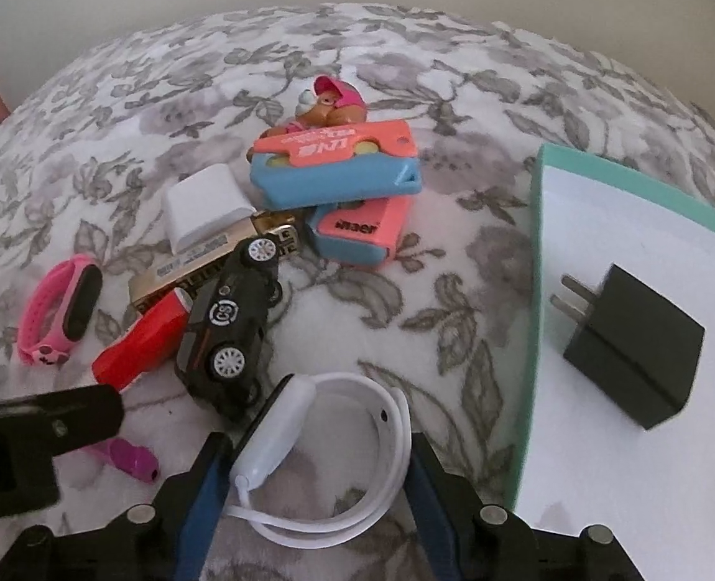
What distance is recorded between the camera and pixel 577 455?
0.379ft

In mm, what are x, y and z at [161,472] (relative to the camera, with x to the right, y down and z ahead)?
(-76, 70, 124)

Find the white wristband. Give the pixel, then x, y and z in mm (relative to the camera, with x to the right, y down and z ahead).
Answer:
[337,461], at (-6, 60, 125)

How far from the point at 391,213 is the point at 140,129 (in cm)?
23.2

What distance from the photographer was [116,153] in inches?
9.58

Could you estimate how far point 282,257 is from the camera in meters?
0.172

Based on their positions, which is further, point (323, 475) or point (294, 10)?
point (294, 10)

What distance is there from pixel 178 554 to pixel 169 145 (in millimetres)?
261

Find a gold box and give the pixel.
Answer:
[206, 269]

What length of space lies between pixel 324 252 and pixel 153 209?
0.385 feet

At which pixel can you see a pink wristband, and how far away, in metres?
[63,311], 0.148 metres

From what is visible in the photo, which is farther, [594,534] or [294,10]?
[294,10]

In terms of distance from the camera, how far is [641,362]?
4.11 inches

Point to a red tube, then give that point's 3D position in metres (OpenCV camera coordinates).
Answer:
(143,347), at (-0.083, 0.021, 0.132)

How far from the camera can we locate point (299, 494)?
0.391ft

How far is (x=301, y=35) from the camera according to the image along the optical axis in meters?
0.329

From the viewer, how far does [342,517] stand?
0.097m

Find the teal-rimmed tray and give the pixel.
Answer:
[542,288]

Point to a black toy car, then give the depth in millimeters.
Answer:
(230,330), 120 millimeters

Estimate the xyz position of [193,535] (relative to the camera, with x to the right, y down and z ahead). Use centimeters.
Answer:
(-3.6, 5.4, 6.7)

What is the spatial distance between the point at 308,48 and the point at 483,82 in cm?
16.2

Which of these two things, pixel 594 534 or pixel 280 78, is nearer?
pixel 594 534

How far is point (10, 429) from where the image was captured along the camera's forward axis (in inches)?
1.95
